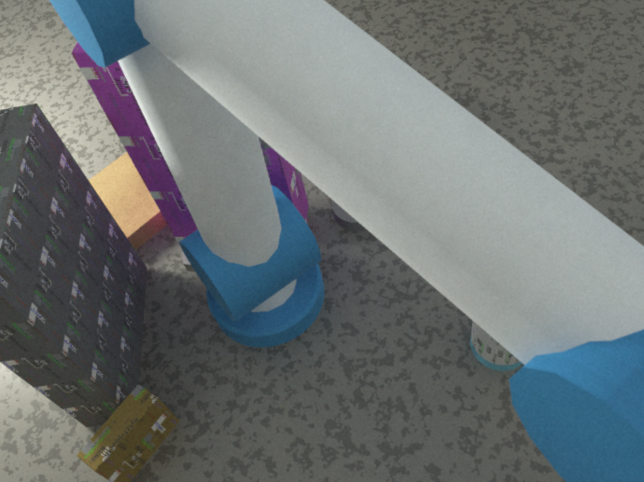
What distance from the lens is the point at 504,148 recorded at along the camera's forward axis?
285mm

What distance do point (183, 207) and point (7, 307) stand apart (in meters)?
0.29

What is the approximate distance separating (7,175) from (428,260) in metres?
0.39

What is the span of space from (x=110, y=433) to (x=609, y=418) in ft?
1.60

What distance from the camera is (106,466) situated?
58.4 cm

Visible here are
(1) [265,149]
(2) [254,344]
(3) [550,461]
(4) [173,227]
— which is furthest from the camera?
(4) [173,227]

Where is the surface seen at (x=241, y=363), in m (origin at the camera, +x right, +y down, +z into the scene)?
(-0.091, 0.138, 0.691)

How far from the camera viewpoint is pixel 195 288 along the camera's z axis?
759mm

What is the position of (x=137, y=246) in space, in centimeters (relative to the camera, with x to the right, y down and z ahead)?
(-24.2, 0.7, 80.6)

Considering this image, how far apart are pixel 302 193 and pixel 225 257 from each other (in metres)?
0.20

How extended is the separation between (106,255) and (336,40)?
453mm

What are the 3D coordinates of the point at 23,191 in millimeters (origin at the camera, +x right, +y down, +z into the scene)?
(-249, -41, 514)

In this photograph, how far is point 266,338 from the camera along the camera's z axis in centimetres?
67.8

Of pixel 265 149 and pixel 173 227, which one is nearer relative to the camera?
pixel 265 149

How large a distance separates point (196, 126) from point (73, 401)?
1.109ft

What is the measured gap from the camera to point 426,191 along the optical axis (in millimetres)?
276

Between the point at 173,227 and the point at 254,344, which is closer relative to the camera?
the point at 254,344

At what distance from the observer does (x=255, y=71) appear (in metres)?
0.30

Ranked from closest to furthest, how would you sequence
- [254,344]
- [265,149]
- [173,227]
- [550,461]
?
1. [550,461]
2. [265,149]
3. [254,344]
4. [173,227]

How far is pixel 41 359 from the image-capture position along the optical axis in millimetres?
540

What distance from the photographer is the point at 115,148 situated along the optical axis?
929 mm

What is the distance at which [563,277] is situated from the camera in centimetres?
26.0
